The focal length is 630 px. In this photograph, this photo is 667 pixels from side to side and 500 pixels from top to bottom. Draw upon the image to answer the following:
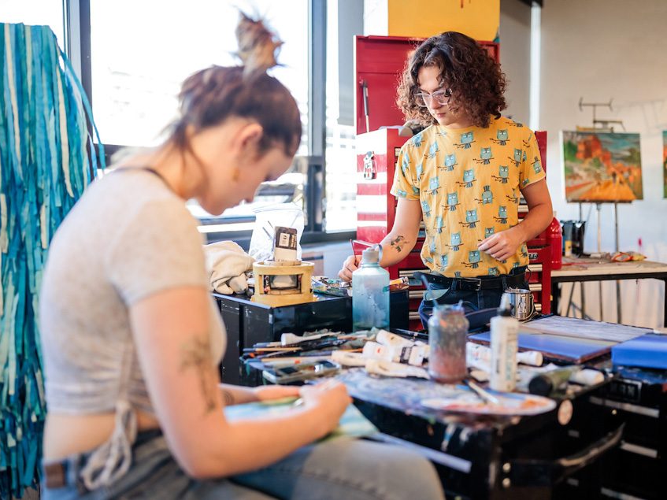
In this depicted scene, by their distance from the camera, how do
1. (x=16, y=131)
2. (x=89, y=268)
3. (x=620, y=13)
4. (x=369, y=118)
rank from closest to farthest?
(x=89, y=268) → (x=16, y=131) → (x=369, y=118) → (x=620, y=13)

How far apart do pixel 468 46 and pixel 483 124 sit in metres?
0.26

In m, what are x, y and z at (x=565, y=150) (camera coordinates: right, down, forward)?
(1.54, -0.66, 4.20)

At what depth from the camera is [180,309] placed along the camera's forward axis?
79 cm

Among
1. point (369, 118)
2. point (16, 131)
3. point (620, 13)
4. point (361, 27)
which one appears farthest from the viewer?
point (620, 13)

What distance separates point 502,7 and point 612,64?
97cm

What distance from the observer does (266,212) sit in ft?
8.60

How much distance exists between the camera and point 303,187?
3898 millimetres

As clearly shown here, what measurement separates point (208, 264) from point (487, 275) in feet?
2.88

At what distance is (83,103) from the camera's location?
194 cm

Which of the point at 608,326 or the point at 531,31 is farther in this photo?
the point at 531,31

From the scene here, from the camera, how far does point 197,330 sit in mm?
803

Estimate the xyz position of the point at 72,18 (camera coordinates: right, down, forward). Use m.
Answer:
(-1.11, -0.98, 2.68)

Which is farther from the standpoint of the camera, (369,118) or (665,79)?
(665,79)

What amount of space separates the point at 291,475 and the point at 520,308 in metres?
1.02

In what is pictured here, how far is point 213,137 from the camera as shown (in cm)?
95

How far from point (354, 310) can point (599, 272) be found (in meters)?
2.17

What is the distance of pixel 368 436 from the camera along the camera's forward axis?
108 cm

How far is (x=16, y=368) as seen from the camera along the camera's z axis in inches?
65.0

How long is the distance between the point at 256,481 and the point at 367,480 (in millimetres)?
188

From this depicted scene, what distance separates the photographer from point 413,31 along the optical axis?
3.16 m

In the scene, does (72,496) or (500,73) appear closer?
(72,496)

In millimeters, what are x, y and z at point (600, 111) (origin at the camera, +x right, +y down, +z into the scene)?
(2096, -1088, 4966)
